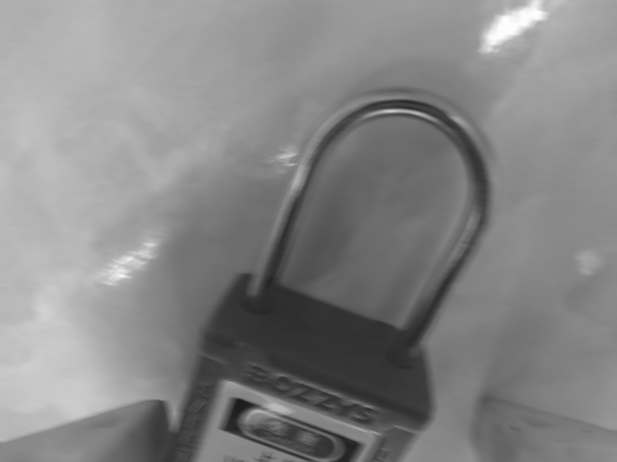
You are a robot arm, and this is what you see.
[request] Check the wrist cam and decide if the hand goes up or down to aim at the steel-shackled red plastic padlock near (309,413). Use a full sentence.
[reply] In the wrist camera frame, the gripper points at the steel-shackled red plastic padlock near (309,413) by going up.
